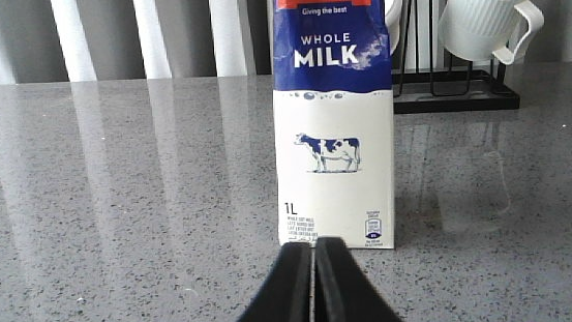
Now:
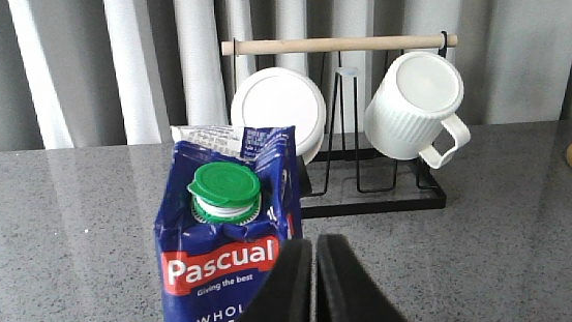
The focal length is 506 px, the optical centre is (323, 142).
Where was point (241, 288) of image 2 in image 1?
[336, 19]
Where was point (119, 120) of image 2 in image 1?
[210, 57]
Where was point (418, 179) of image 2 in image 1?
[491, 88]
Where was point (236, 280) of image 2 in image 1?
[333, 9]
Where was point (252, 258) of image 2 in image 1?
out of view
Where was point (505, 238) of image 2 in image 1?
out of view
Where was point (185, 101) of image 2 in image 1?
[269, 38]
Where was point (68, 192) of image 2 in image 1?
[169, 100]
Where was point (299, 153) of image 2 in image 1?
hidden
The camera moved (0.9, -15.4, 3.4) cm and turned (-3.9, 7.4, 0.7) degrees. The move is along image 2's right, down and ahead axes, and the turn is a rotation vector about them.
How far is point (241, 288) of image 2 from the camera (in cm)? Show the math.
Same point in image 1: (336, 19)
Lens distortion: small
With the camera's turn undone = (336, 19) rotated by (3.9, -7.4, -0.7) degrees = (268, -19)
Disparity in y = -19 - 288 = -307 px
Pixels from centre = -19 - 142 = -161 px
Depth = (focal length * move down - pixels from centre * move ahead) / disparity = (506 * (-15.4) - (-161) * 3.4) / (-307) = (-7792.4 - (-547.4)) / (-307) = -7245 / (-307) = 23.6 cm
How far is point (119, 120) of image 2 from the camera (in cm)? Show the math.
Same point in image 1: (210, 57)
Lens distortion: small
With the camera's turn undone = (210, 57) rotated by (3.9, -7.4, -0.7) degrees = (135, 19)
Disparity in y = 19 - 120 = -101 px
Pixels from centre = 19 - 142 = -123 px
Depth = (focal length * move down - pixels from centre * move ahead) / disparity = (506 * (-15.4) - (-123) * 3.4) / (-101) = (-7792.4 - (-418.2)) / (-101) = -7374.2 / (-101) = 73.0 cm
